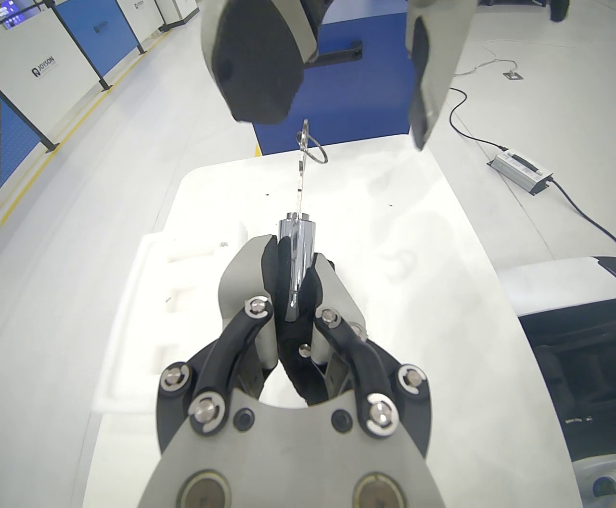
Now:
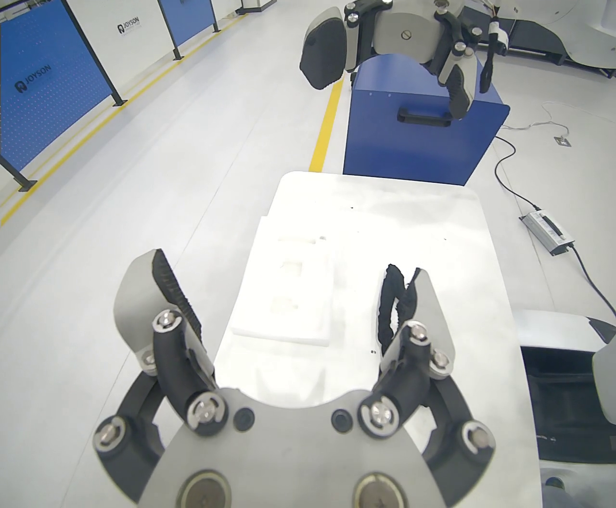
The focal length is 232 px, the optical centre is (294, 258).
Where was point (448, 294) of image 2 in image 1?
[407, 281]
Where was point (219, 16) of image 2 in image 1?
[142, 37]
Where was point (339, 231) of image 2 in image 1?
[252, 228]
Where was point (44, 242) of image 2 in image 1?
out of view
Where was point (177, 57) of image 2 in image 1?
[105, 88]
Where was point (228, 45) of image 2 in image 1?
[155, 64]
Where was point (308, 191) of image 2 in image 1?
[214, 187]
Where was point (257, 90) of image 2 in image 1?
[189, 99]
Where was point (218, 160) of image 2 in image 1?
[156, 181]
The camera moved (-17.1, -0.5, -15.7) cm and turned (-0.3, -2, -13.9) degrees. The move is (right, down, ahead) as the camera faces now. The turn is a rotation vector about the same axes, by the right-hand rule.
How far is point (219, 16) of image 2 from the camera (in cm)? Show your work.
Same point in image 1: (142, 37)
Lens distortion: too large to triangulate
Depth: about 388.4 cm
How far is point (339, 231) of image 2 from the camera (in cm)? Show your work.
Same point in image 1: (252, 228)
Lens distortion: small
Without the rotation = (252, 228) rotated by (0.3, 2, 13.9) degrees = (269, 219)
Shift in x = 269 - 339 = -70 px
Pixels from centre = 269 - 294 = -25 px
Depth = (focal length * move right - pixels from centre * move ahead) / shift = (232 * (-17.1) - (-25) * (-15.7)) / (-70) = (-3967.2 - 392.5) / (-70) = -4359.7 / (-70) = 62.3 cm
